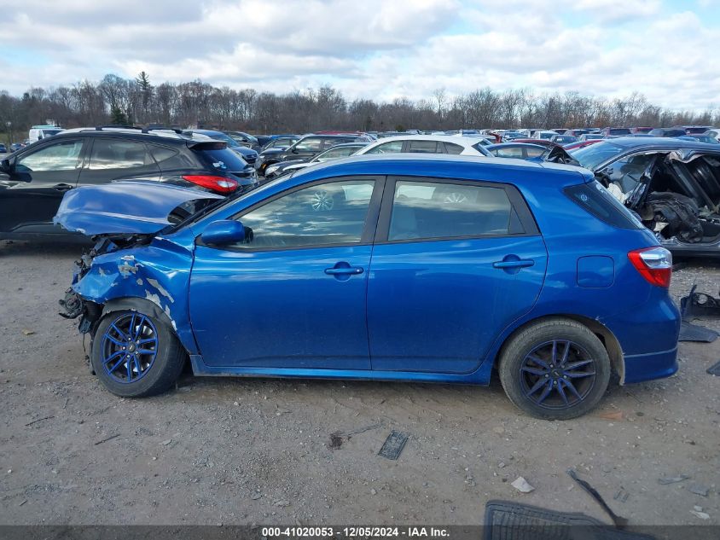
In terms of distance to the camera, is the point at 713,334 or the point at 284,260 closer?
the point at 284,260

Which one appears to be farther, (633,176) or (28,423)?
(633,176)

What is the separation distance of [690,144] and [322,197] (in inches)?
252

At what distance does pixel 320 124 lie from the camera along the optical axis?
6493 cm

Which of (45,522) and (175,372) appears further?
(175,372)

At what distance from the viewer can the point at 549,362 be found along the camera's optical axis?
11.8ft

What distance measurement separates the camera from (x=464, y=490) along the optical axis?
3028 mm

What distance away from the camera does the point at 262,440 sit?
348cm

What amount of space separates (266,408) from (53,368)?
1906mm

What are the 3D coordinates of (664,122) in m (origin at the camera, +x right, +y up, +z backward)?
(36.76, 17.79, -67.47)

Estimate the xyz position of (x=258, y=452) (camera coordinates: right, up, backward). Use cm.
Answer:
(-61, -110, -336)

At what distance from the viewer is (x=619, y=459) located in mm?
3296

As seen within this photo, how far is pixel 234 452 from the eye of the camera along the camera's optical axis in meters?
3.36

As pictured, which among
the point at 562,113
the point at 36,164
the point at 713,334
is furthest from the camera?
the point at 562,113

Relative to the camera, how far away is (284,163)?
1483 cm

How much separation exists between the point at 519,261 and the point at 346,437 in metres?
1.53

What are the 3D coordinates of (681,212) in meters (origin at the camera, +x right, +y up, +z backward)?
(4.39, 0.78, -7.64)

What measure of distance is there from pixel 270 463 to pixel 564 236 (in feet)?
7.35

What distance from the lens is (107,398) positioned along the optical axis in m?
3.97

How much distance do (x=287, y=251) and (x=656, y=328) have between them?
2385 mm

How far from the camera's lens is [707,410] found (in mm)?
3850

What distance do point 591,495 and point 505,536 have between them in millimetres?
591

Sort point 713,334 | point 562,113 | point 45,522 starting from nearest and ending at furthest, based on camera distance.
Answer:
point 45,522 < point 713,334 < point 562,113
